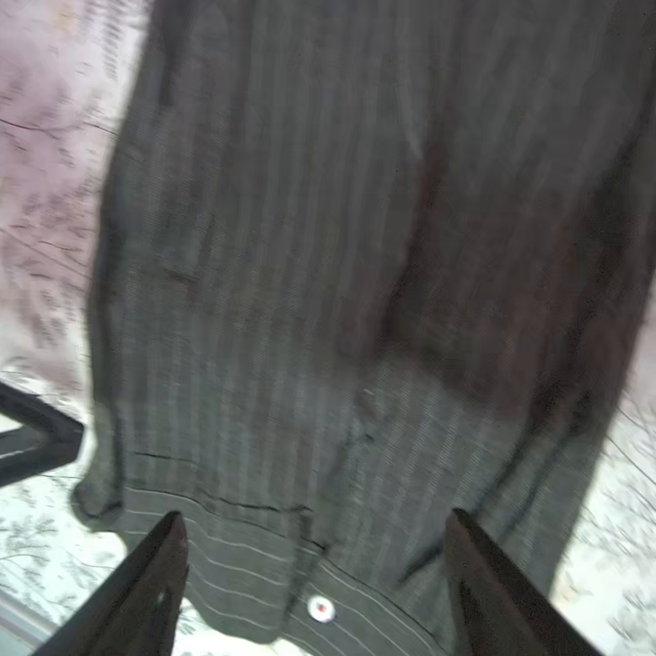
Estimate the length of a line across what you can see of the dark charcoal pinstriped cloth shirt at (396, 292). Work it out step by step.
Actual size: about 25.0 cm
Edge pixels: (102, 211), (628, 357)
Size in pixels = sqrt((628 - 102)^2 + (357 - 211)^2) = 546 px
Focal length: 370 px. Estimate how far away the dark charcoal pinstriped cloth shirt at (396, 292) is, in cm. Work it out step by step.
Depth = focal length * actual size / size in pixels = 370 * 25.0 / 546 = 16.9 cm
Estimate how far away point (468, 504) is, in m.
0.169
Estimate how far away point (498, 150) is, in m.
0.155
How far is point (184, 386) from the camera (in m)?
0.185
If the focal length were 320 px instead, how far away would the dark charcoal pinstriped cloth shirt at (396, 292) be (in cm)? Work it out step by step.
Depth = focal length * actual size / size in pixels = 320 * 25.0 / 546 = 14.7 cm
